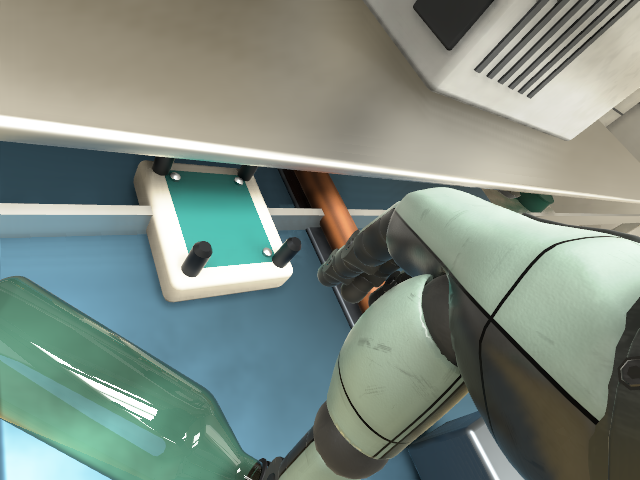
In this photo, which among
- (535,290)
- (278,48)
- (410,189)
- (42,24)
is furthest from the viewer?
(410,189)

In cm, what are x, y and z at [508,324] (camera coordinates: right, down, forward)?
(3.1, 1.4, 6.5)

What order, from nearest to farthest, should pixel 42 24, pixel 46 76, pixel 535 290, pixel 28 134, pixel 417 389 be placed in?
pixel 535 290 → pixel 417 389 → pixel 28 134 → pixel 46 76 → pixel 42 24

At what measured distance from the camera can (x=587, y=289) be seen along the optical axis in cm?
5.9

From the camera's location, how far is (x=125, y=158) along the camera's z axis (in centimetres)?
40.2

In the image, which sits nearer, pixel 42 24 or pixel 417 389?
pixel 417 389

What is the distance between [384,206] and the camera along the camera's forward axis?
625mm

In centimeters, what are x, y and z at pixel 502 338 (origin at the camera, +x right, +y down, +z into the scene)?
(3.0, 1.6, 6.4)

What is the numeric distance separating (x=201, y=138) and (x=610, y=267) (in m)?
0.286

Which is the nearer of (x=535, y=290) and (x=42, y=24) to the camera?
(x=535, y=290)

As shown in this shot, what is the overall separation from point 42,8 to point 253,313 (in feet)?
0.956

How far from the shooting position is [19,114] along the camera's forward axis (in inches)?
8.89

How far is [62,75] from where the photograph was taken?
0.260 m

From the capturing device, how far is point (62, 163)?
0.359 metres

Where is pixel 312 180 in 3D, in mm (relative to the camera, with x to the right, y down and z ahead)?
(-9, -75, 496)

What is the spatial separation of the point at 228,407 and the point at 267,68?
0.334 meters

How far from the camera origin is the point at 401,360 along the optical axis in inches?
3.41

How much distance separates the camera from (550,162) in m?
0.895

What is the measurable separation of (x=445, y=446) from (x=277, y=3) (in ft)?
1.868

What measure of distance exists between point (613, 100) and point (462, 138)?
55.1 cm

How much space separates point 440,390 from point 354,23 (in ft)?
2.382

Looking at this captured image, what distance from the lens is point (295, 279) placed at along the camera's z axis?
0.434 meters

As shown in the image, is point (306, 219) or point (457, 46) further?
point (457, 46)
